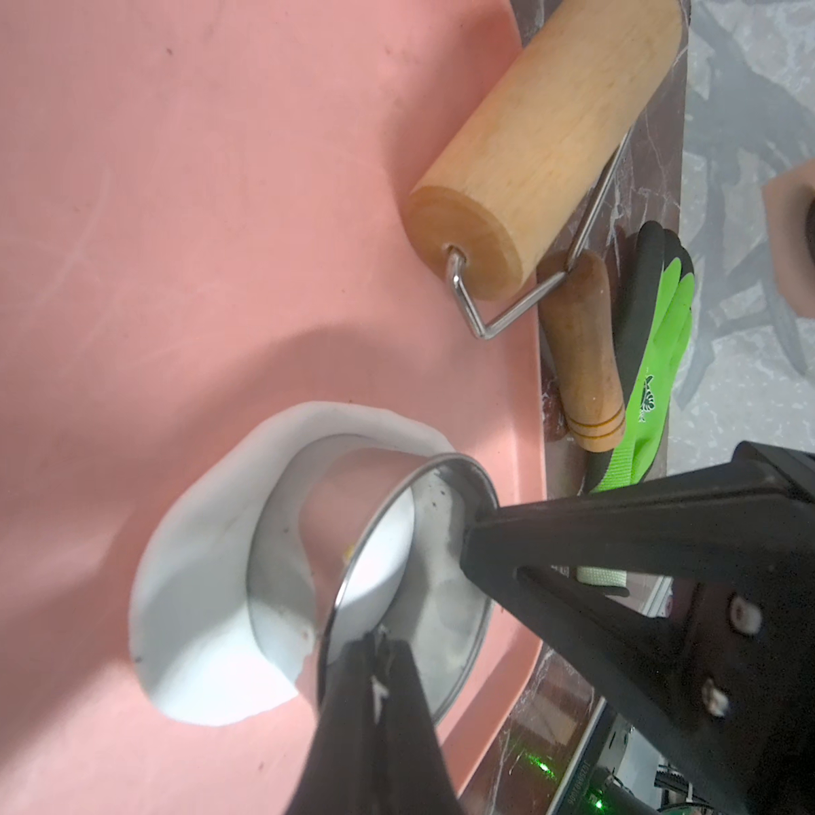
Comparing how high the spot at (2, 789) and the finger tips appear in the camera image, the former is lower.
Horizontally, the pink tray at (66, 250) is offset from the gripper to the left.
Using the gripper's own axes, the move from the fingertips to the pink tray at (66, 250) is 2 inches left, 3 inches up and 1 inch forward.
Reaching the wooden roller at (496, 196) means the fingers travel 1 inch to the right, 3 inches up and 2 inches forward.
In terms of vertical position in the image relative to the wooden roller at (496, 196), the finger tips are further down.
